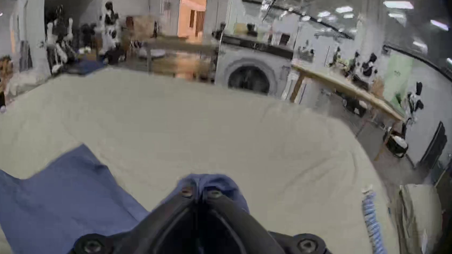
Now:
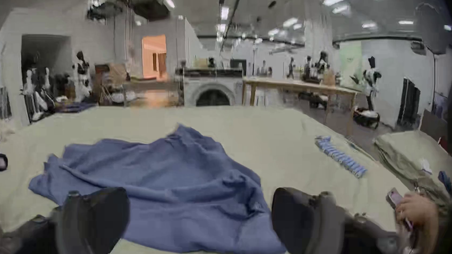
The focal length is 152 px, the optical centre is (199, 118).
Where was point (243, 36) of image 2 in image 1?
[290, 10]
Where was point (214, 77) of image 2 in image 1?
[256, 52]
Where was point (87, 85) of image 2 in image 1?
[114, 37]
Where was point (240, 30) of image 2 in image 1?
[288, 3]
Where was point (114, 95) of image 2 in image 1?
[142, 48]
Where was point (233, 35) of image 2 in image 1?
[280, 6]
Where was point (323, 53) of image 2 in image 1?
[373, 56]
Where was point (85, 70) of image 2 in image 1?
[113, 21]
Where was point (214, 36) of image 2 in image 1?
[259, 3]
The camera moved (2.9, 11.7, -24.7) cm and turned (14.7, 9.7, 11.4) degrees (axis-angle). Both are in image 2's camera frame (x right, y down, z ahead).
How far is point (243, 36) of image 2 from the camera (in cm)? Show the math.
In image 1: (290, 10)
Lens distortion: too large to triangulate
Estimated depth: about 763.6 cm
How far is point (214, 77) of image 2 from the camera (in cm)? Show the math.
In image 1: (256, 52)
Lens distortion: too large to triangulate
Estimated depth: about 141.7 cm
